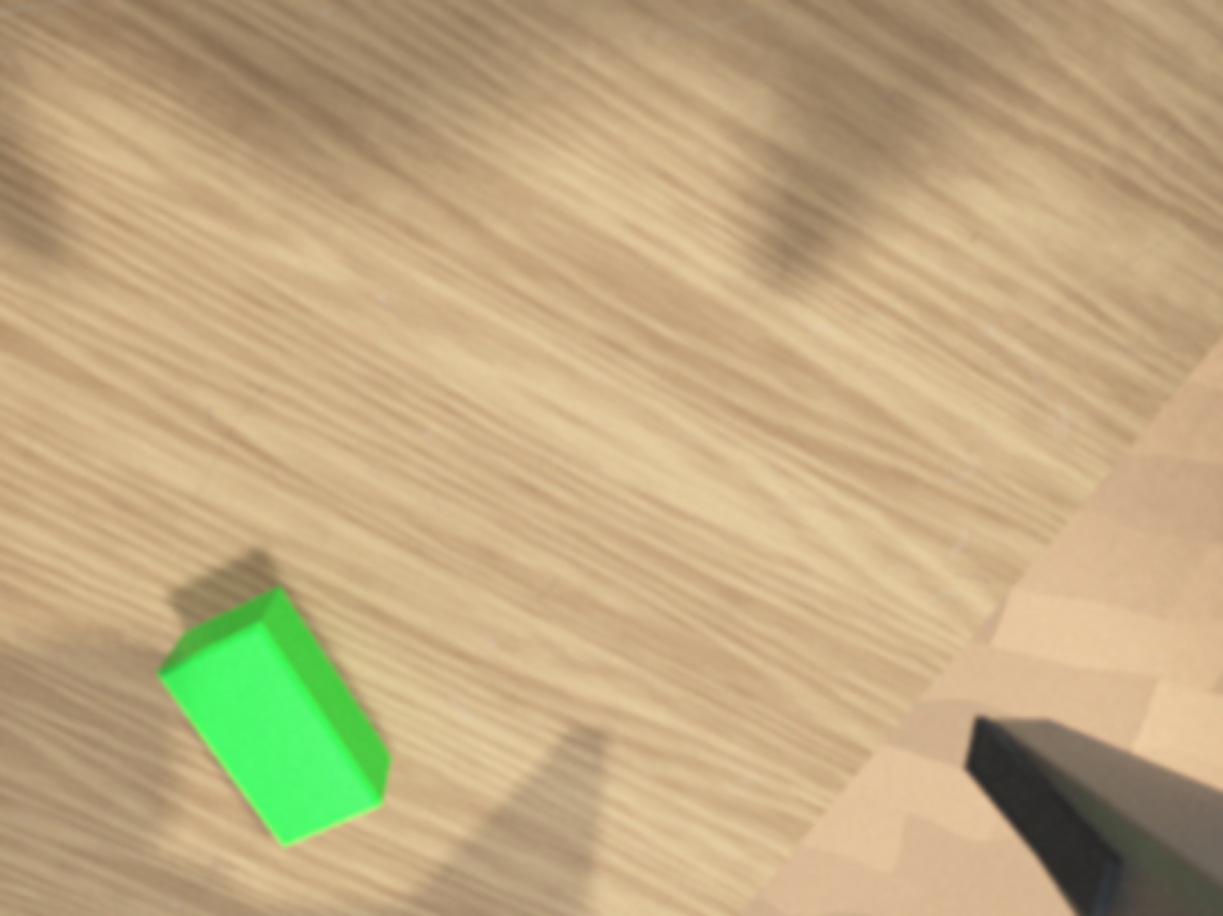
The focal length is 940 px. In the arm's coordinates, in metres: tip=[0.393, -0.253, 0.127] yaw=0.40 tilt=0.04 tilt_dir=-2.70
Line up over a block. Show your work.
Block: at (279, 718)
Going straight down, the gripper lands at: (484, 499)
Offset right in the picture ≈ -0.033 m
Offset up in the picture ≈ -0.033 m
Picture right, in the arm's axes = (cos(yaw), sin(yaw)) = (cos(0.40), sin(0.40)) = (0.921, 0.389)
Picture up, in the arm's axes = (-sin(yaw), cos(yaw)) = (-0.389, 0.921)
Move = offset right × picture right + offset up × picture up = -0.033 × (0.921, 0.389) + (-0.033) × (-0.389, 0.921) = (-0.018, -0.043) m
Target = tip + move = (0.393, -0.253) + (-0.018, -0.043) = (0.375, -0.296) m
Distance to move = √((-0.018)² + (-0.043)²) = 0.047 m
Lined up already (within 0.02 m)? 0.047 ≥ 0.02, so no
